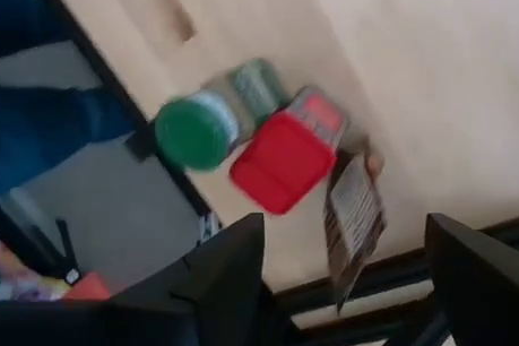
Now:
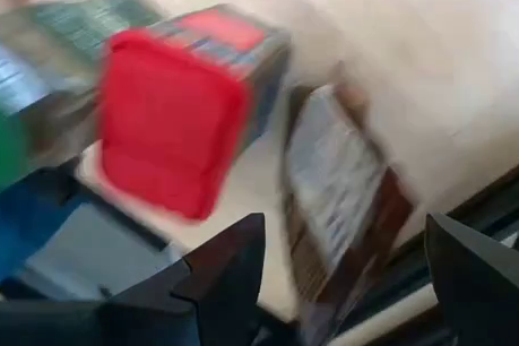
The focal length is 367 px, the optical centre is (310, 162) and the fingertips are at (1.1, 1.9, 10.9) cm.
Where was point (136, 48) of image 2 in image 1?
[289, 124]
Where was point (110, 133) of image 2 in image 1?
[250, 155]
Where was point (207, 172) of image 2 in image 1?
[296, 193]
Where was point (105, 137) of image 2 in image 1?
[244, 155]
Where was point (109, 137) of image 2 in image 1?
[248, 157]
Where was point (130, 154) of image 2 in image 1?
[256, 170]
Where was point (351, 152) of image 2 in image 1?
[368, 198]
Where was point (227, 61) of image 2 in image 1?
[329, 140]
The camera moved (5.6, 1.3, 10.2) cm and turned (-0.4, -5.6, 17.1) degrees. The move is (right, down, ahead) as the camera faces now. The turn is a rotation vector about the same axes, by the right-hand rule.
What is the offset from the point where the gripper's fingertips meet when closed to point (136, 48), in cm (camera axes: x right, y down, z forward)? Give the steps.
In image 1: (289, 124)
Lens distortion: small
With the camera's turn undone = (289, 124) rotated by (0.4, 5.6, -17.1) degrees = (314, 124)
Disparity in x = 314 − 136 = 178 px
Pixels from centre = 314 − 310 = 4 px
Depth = (focal length × move right − pixels from centre × move ahead) / disparity = (367 × 5.6 − 4 × 10.2) / 178 = (2055.2 − 40.8) / 178 = 2014.4 / 178 = 11.3 cm
Right of the camera = (x − centre x) × depth / focal length = (136 − 310) × 11.3 / 367 = -5.4 cm
Down from the camera = (y − centre y) × depth / focal length = (48 − 162) × 11.3 / 367 = -3.5 cm
Offset = (right, down, depth) − fingertips = (-5.4, -3.5, 11.3) − (1.1, 1.9, 10.9) = (-6.5, -5.4, 0.4) cm
Between the fingers? no
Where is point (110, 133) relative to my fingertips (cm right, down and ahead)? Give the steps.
In image 1: (250, 155)
Lens distortion: small
With the camera's turn undone = (250, 155) rotated by (0.4, 5.6, -17.1) degrees = (286, 165)
Disparity in x = 286 − 110 = 176 px
Pixels from centre = 286 − 310 = -24 px
Depth = (focal length × move right − pixels from centre × move ahead) / disparity = (367 × 5.6 − (-24) × 10.2) / 176 = (2055.2 − (-244.8)) / 176 = 2300 / 176 = 13.1 cm
Right of the camera = (x − centre x) × depth / focal length = (110 − 310) × 13.1 / 367 = -7.1 cm
Down from the camera = (y − centre y) × depth / focal length = (133 − 162) × 13.1 / 367 = -1.0 cm
Offset = (right, down, depth) − fingertips = (-7.1, -1.0, 13.1) − (1.1, 1.9, 10.9) = (-8.2, -2.9, 2.2) cm
Between the fingers? no
